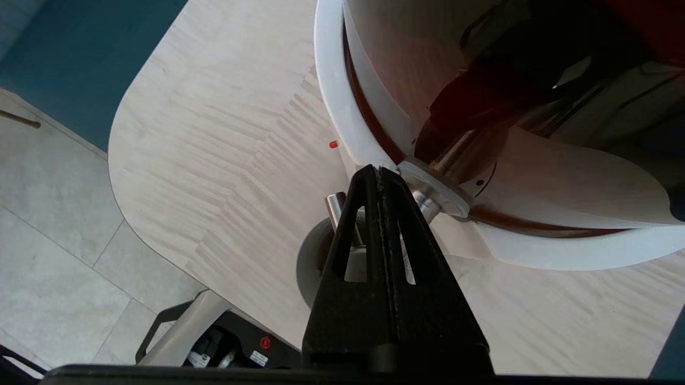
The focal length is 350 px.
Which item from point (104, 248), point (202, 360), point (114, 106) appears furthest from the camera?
point (104, 248)

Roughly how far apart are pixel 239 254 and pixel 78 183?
1.213 meters

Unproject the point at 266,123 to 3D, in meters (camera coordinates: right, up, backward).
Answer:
(-0.092, 0.082, -0.405)

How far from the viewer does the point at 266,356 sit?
87.8cm

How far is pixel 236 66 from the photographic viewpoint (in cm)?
41.7

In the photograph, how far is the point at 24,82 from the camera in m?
0.752

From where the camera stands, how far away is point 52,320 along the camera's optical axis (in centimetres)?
118.9

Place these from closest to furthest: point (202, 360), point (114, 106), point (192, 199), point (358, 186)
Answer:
point (358, 186) → point (192, 199) → point (114, 106) → point (202, 360)

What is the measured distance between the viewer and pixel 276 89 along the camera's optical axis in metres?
0.409

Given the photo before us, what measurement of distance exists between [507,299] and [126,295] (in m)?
1.251

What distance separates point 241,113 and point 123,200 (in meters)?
0.173

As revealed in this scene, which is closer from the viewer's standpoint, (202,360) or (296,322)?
(296,322)

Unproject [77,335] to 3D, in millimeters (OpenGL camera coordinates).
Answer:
(-915, -487, -1173)

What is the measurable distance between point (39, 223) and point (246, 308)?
131.9 centimetres

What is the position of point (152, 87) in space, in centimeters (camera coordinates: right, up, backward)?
(-23.5, 13.0, -42.2)

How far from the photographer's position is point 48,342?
3.872 feet

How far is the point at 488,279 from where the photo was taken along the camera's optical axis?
36.3 centimetres

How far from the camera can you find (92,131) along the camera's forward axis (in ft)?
2.389

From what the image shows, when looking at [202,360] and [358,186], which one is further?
[202,360]

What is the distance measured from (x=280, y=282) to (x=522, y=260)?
0.289 meters

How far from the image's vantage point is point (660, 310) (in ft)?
1.136

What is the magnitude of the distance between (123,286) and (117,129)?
0.987 m

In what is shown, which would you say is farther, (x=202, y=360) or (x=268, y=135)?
(x=202, y=360)
